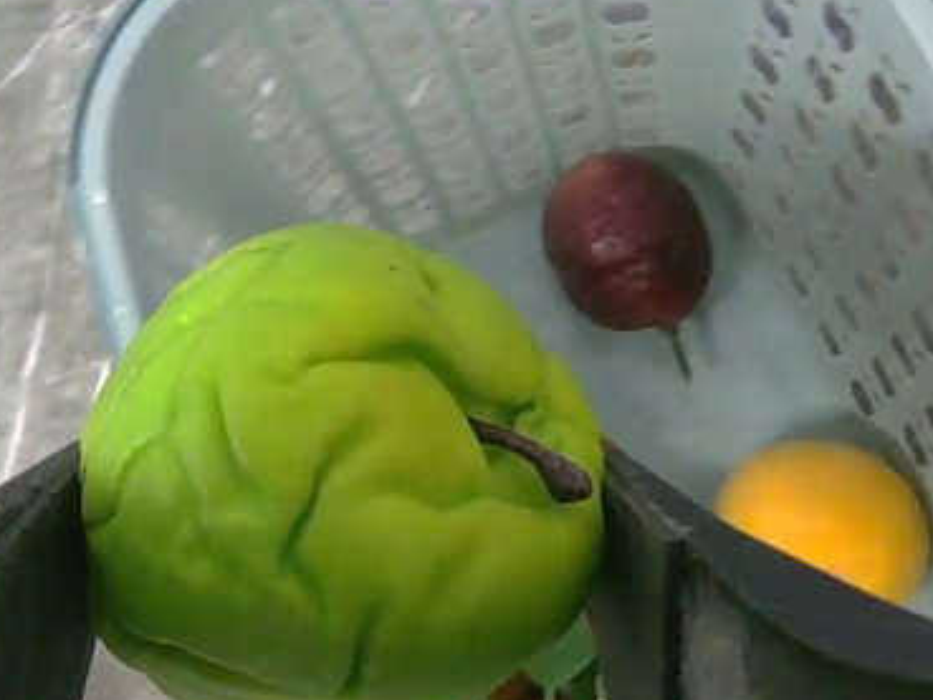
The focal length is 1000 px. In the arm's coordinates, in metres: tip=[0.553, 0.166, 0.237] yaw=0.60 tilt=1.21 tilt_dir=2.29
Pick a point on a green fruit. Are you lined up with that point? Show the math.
Green fruit: pixel (322, 559)
Where the gripper would land if lowered straight down: (367, 456)
Gap right in the image ≈ 0.007 m, ignoring height (the point only appears left of the landing spot because of the viewpoint)
Gap up in the image ≈ -0.018 m
Image right, in the arm's axes = (cos(yaw), sin(yaw)) = (cos(0.60), sin(0.60)) = (0.825, 0.565)
Image up, in the arm's axes = (-sin(yaw), cos(yaw)) = (-0.565, 0.825)
Move = gap right × image right + gap up × image up = 0.007 × (0.825, 0.565) + (-0.018) × (-0.565, 0.825) = (0.016, -0.011) m
New position = tip + move = (0.553, 0.166) + (0.016, -0.011) = (0.569, 0.155) m
Length of the move = √(0.016² + (-0.011)²) = 0.019 m
Lined up (within 0.02 m)? 0.019 < 0.02, so yes
